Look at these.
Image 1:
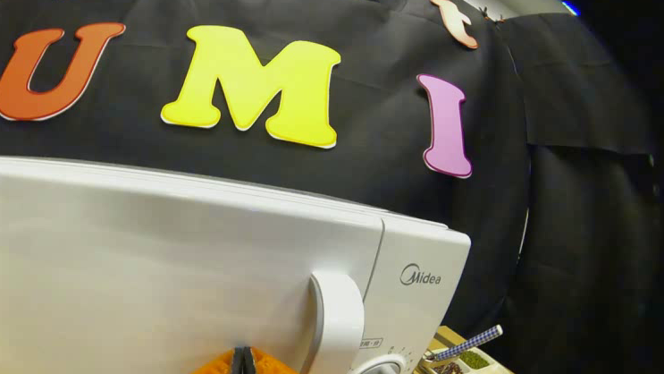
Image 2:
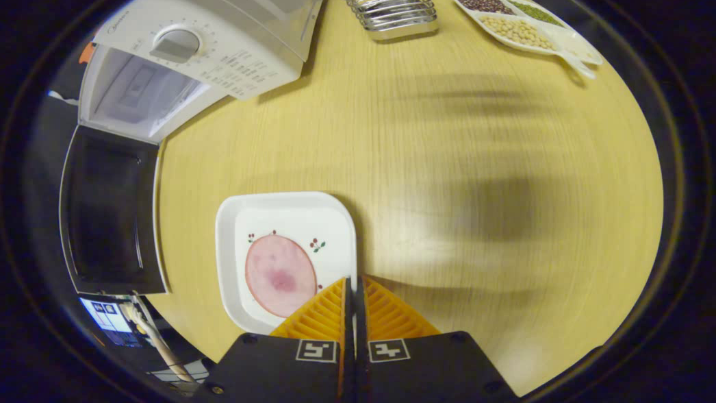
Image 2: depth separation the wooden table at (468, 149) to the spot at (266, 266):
4 centimetres.
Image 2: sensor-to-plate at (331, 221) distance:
16 centimetres.
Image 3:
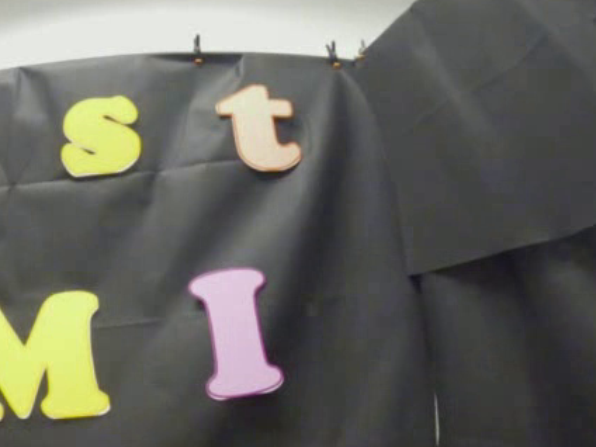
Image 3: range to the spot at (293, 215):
101 centimetres.
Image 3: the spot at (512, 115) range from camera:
80 centimetres.
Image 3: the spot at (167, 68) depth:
111 centimetres.
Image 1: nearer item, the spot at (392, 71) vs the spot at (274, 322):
The spot at (274, 322).
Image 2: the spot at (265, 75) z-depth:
15 centimetres.
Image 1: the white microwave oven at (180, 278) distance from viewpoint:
10 centimetres.
